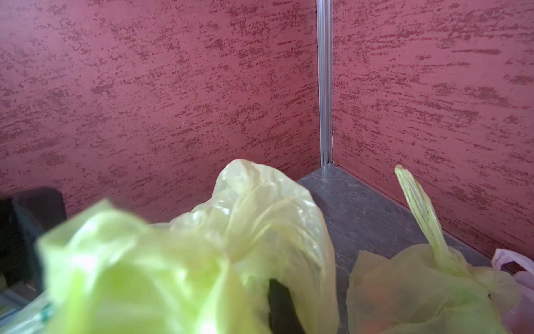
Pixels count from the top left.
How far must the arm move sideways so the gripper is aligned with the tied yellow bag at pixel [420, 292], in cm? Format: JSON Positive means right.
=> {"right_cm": 20}
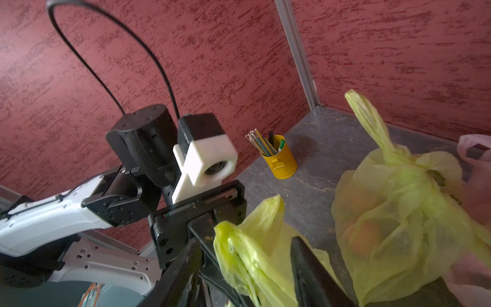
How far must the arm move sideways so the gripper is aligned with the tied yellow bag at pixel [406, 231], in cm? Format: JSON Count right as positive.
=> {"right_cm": 24}
